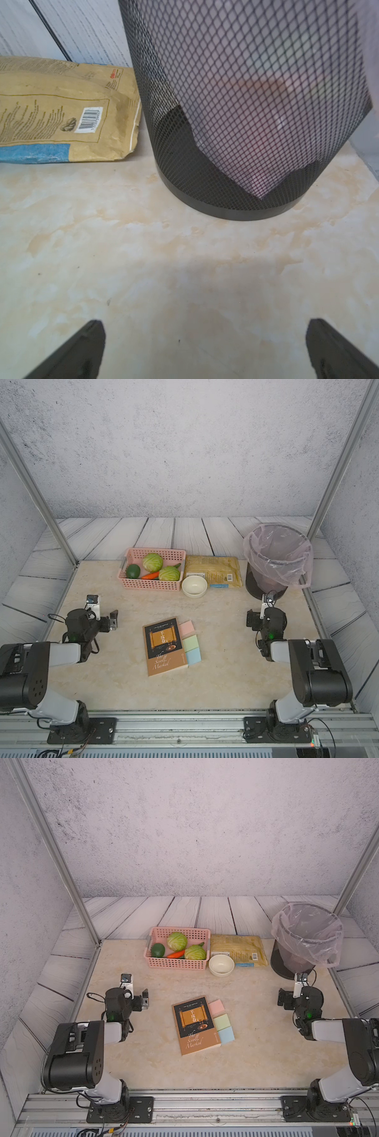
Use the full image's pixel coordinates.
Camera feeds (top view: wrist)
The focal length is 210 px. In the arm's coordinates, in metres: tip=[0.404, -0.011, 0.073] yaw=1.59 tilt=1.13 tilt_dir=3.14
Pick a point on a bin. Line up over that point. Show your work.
Bin: pixel (233, 184)
Spot straight below the gripper: (201, 337)
Offset right in the image ≈ 0.022 m
Offset up in the image ≈ 0.095 m
Image right, in the arm's axes = (cos(yaw), sin(yaw)) = (cos(1.59), sin(1.59)) = (-0.019, 1.000)
Image up, in the arm's axes = (-sin(yaw), cos(yaw)) = (-1.000, -0.019)
Move = offset right * image right + offset up * image up = 0.022 * (-0.019, 1.000) + 0.095 * (-1.000, -0.019) = (-0.095, 0.020) m
Target = tip + move = (0.404, -0.011) + (-0.095, 0.020) = (0.309, 0.009) m
Distance to move = sqrt((-0.095)^2 + 0.020^2) = 0.097 m
Lined up to begin with (within 0.02 m)? 0.097 >= 0.02, so no
